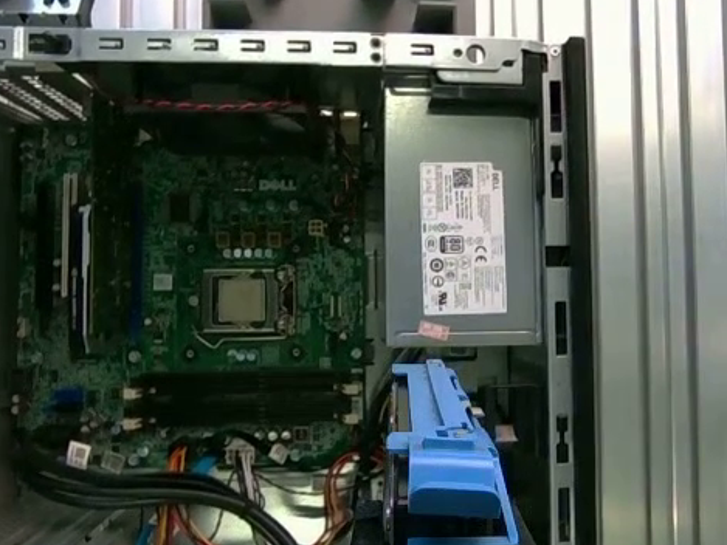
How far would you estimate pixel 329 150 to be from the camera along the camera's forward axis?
439 mm

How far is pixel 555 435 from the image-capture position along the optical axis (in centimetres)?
29.4

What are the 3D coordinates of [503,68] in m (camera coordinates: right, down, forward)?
(0.069, -0.101, 0.300)

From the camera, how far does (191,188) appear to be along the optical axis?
449 mm

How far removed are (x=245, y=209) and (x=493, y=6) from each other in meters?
0.251

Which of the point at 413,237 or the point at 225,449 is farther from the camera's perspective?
the point at 225,449

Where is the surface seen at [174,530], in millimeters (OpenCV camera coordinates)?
(-116, 159, 383)

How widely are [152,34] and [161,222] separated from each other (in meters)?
0.174

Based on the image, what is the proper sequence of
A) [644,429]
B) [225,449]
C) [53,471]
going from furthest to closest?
1. [644,429]
2. [225,449]
3. [53,471]

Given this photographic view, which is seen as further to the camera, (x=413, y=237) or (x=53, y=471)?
(x=53, y=471)

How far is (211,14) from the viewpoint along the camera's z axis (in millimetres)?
432

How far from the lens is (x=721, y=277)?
46.7 cm

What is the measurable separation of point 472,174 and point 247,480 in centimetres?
24.2

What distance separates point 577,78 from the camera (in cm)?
30.0

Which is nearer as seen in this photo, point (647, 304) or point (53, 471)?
point (53, 471)

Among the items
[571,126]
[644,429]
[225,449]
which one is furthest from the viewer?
[644,429]

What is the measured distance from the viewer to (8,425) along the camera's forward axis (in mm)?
434

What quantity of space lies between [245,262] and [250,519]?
172mm

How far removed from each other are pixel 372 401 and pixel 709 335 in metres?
0.272

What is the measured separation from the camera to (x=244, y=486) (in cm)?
39.8

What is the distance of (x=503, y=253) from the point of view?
12.13 inches

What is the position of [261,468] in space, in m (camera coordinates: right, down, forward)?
(-0.070, 0.136, 0.428)

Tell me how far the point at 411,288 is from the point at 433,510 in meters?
0.201
